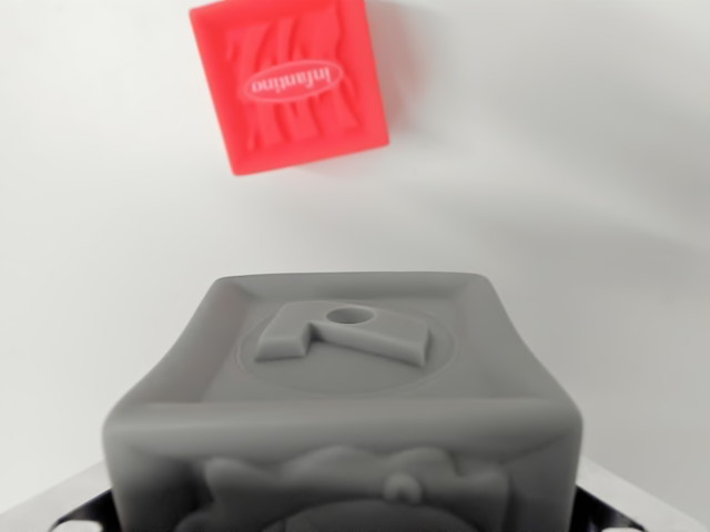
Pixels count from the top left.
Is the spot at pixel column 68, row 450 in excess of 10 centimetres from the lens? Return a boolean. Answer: True
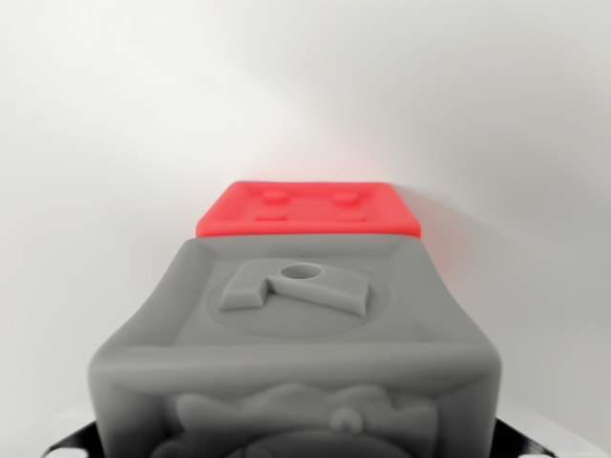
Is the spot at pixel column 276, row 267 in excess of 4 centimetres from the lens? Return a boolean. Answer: True
